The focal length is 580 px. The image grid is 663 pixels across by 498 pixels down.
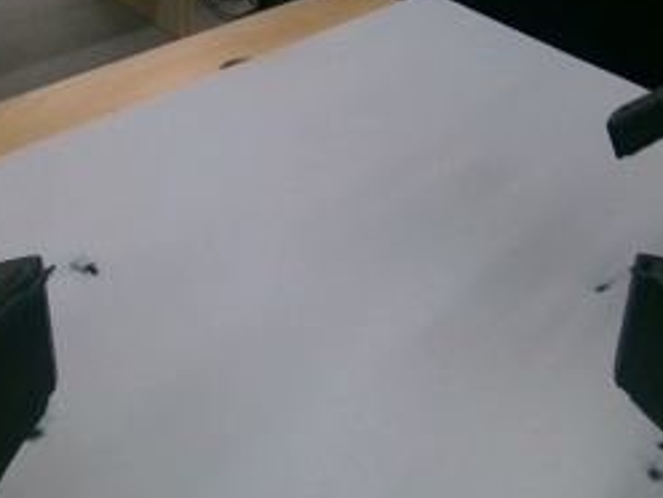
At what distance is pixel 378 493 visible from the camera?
260mm

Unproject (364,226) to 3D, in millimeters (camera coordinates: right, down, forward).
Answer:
(20, -15, 377)

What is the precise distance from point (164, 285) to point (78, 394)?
77 mm

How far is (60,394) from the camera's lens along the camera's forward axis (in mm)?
270

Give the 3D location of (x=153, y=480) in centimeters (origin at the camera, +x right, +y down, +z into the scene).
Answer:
(-7.8, 10.2, 25.0)

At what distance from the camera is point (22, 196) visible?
1.167 feet

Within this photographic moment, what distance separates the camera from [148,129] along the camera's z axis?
0.419 m

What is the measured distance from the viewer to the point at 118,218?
1.163ft

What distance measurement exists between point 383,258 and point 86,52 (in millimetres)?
1575

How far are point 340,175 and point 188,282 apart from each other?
0.140m

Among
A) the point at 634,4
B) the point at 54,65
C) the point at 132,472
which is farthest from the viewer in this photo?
the point at 54,65

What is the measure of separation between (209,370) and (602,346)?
0.701ft

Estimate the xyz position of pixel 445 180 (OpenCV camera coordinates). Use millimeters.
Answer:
(79, -48, 418)

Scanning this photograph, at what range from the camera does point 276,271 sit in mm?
341

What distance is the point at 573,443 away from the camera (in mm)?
291

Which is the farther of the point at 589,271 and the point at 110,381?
the point at 589,271

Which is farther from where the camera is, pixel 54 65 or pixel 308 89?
pixel 54 65

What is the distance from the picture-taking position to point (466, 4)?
1124 mm

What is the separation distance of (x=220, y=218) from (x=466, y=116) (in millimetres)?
230

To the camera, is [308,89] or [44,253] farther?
[308,89]

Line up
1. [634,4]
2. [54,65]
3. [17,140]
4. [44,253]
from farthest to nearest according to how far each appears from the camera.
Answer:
[54,65] → [634,4] → [17,140] → [44,253]

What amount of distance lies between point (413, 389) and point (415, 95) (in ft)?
0.921

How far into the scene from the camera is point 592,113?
505 millimetres
